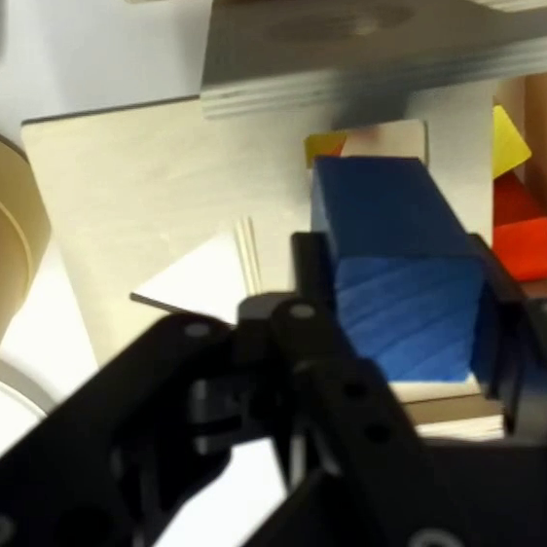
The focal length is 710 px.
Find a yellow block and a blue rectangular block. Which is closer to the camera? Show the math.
Yellow block: at (513, 151), depth ≈ 29.7 cm
Blue rectangular block: at (409, 277), depth ≈ 14.0 cm
Compare the depths: 14.0 < 29.7
Closer: blue rectangular block
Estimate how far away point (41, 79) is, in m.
0.330
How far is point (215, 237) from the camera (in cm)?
21.6
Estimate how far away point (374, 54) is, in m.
0.187
